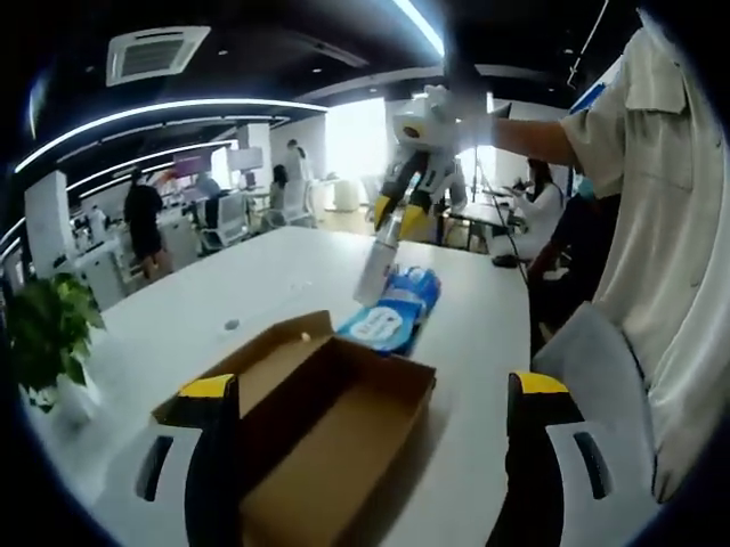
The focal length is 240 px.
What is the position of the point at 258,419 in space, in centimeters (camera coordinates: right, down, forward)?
(-13.3, 17.0, 21.4)

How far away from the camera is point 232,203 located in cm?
220.6

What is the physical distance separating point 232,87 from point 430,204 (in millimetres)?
4896

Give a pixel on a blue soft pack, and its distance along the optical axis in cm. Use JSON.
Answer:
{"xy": [392, 308], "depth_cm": 48.0}

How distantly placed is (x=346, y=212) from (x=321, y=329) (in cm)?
473.3

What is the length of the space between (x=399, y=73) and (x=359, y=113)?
1570mm

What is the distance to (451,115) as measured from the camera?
230 mm

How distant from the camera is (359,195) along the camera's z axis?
4.909 m

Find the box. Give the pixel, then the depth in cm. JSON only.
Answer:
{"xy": [319, 433], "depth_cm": 26.5}

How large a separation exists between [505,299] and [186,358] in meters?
0.759

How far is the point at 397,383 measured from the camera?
0.305 m

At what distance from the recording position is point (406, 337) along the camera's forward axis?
400 millimetres

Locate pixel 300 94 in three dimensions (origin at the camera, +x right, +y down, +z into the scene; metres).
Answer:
(-1.524, -3.673, 3.827)

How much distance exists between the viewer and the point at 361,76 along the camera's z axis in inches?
131.68

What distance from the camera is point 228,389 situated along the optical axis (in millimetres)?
81

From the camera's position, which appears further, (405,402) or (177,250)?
(177,250)

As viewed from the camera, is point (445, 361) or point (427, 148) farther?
point (445, 361)

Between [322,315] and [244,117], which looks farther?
[244,117]

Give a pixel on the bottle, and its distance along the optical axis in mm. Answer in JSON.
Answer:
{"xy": [376, 261], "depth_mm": 302}

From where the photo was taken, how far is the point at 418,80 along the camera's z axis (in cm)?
345.0
